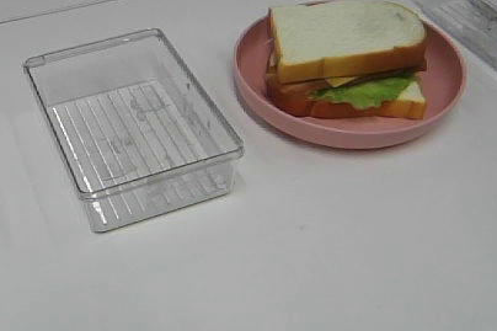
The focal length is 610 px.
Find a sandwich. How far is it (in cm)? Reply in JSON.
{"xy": [346, 59], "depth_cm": 52.2}
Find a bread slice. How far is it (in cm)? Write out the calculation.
Pixel: (335, 38)
Edge pixels: (274, 45), (424, 29)
Apparent size = sqrt((424 - 274)^2 + (45 - 29)^2) = 151 px
True size: about 13.3 cm
Distance = focal length * true size / apparent size = 610 * 13.3 / 151 = 53.7 cm
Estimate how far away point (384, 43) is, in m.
0.53
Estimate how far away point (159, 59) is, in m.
0.58
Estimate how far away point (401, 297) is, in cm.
42.8
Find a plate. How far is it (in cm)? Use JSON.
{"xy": [442, 79], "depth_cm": 56.2}
